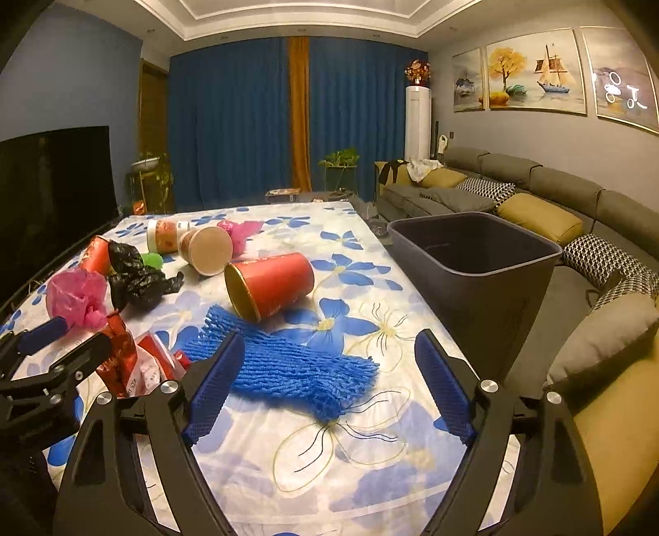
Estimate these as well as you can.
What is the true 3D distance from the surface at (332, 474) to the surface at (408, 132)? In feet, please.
11.9ft
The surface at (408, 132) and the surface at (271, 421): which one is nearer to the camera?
the surface at (271, 421)
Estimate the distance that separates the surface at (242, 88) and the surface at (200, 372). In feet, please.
12.0ft
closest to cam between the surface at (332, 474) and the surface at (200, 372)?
the surface at (200, 372)
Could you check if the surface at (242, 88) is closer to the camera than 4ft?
no
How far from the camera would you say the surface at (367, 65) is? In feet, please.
8.6ft
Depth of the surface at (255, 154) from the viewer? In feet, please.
10.1ft
